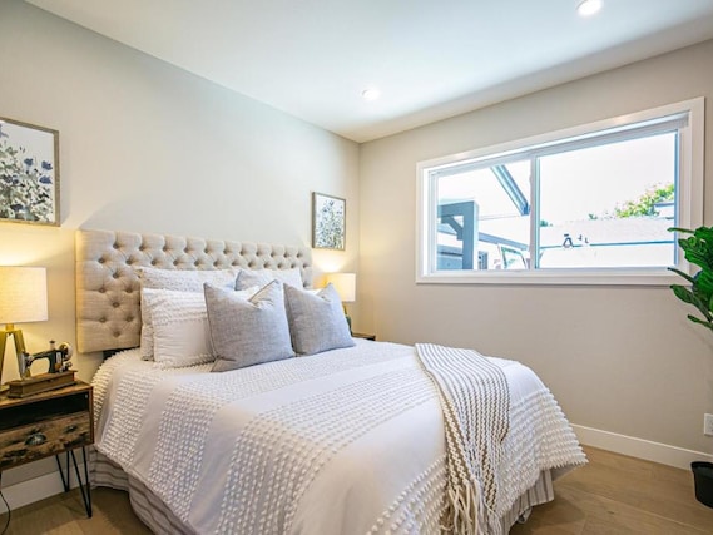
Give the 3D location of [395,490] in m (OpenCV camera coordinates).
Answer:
(0.11, 0.60, 1.03)

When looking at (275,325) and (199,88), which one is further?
(199,88)

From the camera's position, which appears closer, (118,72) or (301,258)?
(118,72)

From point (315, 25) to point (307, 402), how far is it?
2.06 metres

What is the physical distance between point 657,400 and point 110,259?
11.5 ft

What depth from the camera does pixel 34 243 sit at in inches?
84.1

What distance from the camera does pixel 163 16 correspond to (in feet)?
7.21

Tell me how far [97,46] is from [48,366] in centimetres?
187

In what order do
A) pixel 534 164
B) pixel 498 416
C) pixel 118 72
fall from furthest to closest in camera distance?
pixel 534 164, pixel 118 72, pixel 498 416

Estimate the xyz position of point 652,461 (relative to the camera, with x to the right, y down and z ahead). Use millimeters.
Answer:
(1900, 1247, 2391)

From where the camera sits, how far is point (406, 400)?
1407mm

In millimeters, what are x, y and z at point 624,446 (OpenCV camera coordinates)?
(1796, 1198, 2499)

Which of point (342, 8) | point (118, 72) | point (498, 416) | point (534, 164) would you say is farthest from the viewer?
point (534, 164)

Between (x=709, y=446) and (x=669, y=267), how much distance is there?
1094mm

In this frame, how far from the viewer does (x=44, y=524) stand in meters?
1.91

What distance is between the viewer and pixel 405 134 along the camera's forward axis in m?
3.77

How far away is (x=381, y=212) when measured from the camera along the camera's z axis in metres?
3.95

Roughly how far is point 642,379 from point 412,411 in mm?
2045

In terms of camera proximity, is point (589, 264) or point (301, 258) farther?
point (301, 258)

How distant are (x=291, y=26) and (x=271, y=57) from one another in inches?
14.1

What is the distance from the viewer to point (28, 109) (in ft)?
7.01

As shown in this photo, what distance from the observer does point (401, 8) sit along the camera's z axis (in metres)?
2.07

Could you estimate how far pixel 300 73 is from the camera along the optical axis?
9.03ft
